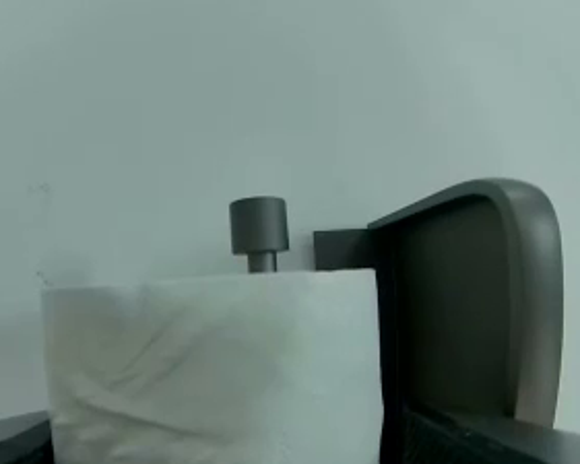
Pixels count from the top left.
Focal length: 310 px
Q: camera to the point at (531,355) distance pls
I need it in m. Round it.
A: approx. 0.08 meters
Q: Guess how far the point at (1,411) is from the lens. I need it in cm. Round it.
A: approx. 11 centimeters
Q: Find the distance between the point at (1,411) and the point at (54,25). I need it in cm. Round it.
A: approx. 22 centimeters
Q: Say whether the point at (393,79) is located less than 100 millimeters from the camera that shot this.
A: no
